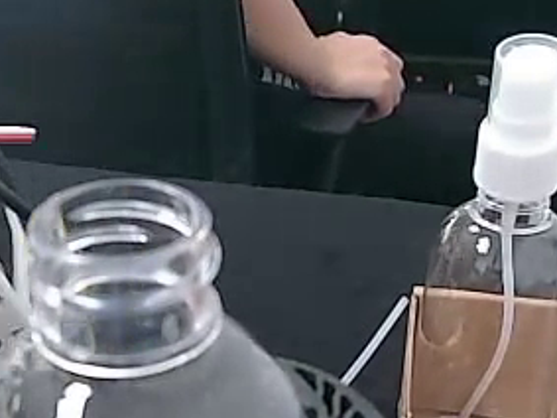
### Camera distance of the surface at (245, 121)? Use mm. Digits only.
817

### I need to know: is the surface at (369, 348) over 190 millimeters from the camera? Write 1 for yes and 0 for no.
1

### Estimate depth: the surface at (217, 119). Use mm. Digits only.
806

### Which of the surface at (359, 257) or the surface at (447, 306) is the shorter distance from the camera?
surface at (447, 306)

